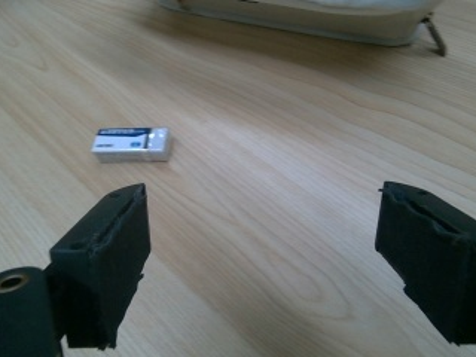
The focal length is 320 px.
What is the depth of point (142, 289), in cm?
15.0
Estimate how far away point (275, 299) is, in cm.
14.3
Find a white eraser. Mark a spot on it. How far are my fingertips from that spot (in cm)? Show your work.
Where the fingertips would meet: at (259, 203), depth ~ 11.2 cm
White eraser: at (124, 145), depth ~ 18.4 cm
Ahead = object depth - fingertip depth = 18.4 - 11.2 = 7.2 cm
Right of the fingertips ~ -7.1 cm
Down from the fingertips ~ -2.8 cm
Distance = sqrt(ahead**2 + right**2 + down**2) = sqrt(7.2**2 + (-7.1)**2 + (-2.8)**2) = 10.5 cm
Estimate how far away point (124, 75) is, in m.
0.23
